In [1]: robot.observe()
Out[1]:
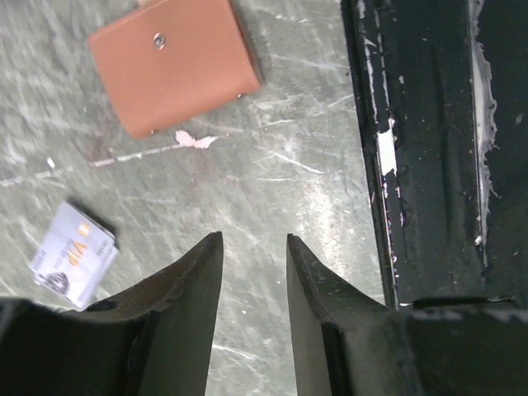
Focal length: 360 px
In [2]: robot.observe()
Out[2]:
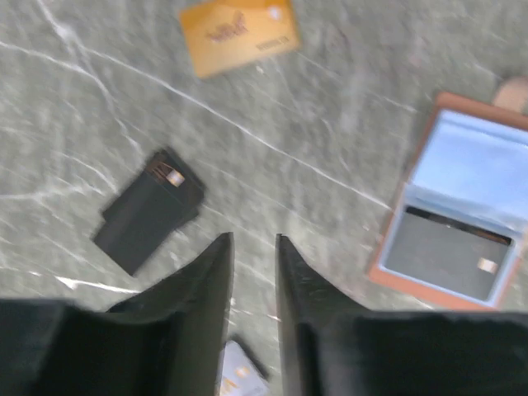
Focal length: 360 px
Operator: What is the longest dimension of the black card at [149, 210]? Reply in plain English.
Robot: Looks like 11.0 cm.
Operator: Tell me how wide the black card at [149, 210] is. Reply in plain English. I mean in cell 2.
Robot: Best guess: 5.8 cm.
